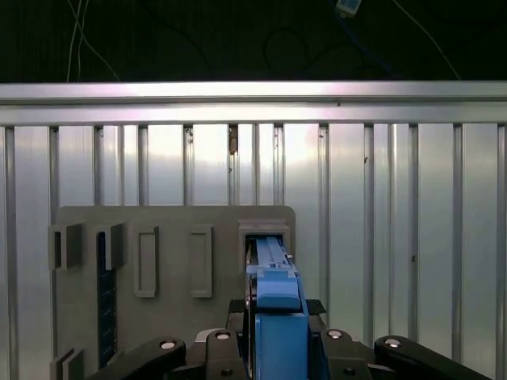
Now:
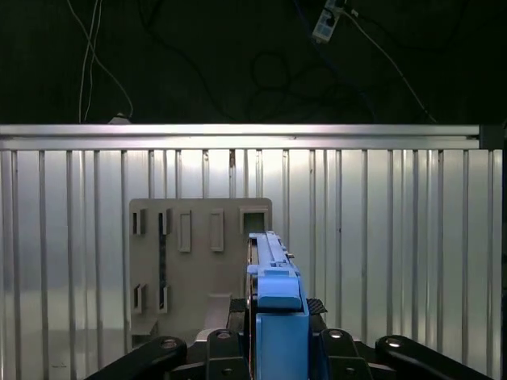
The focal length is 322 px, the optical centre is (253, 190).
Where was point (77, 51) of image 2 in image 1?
[63, 31]
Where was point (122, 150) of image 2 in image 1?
[50, 126]
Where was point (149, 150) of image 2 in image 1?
[96, 126]
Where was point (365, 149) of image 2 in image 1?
[458, 123]
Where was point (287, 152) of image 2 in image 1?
[326, 129]
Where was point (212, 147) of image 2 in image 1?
[200, 120]
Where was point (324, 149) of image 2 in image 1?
[389, 123]
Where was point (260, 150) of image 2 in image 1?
[280, 125]
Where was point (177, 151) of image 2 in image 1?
[141, 127]
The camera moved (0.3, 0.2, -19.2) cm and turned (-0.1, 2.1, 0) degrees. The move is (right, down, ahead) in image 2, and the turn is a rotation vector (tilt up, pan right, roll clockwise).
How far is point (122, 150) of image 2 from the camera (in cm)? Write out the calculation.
Same point in image 1: (50, 126)
Lens distortion: small
Without the rotation = (50, 126) rotated by (0.1, -2.1, 0) degrees = (33, 124)
Disparity in x = 33 - 122 = -89 px
Pixels from centre = 33 - 253 = -220 px
Depth = (focal length * move right - pixels from centre * move ahead) / disparity = (322 * 0.3 - (-220) * (-19.2)) / (-89) = (96.6 - 4224) / (-89) = -4127.4 / (-89) = 46.4 cm
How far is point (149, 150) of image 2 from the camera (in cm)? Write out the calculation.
Same point in image 1: (96, 126)
Lens distortion: small
Without the rotation = (96, 126) rotated by (0.1, -2.1, 0) degrees = (81, 124)
Disparity in x = 81 - 149 = -68 px
Pixels from centre = 81 - 253 = -172 px
Depth = (focal length * move right - pixels from centre * move ahead) / disparity = (322 * 0.3 - (-172) * (-19.2)) / (-68) = (96.6 - 3302.4) / (-68) = -3205.8 / (-68) = 47.1 cm
